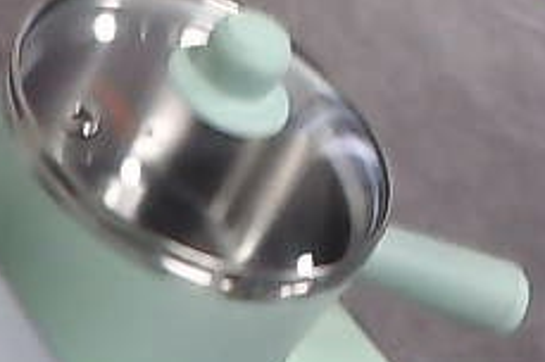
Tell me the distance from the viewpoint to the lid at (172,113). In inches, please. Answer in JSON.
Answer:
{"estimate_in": 15.4}
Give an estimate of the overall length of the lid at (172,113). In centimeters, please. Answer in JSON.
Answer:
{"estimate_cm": 15.2}
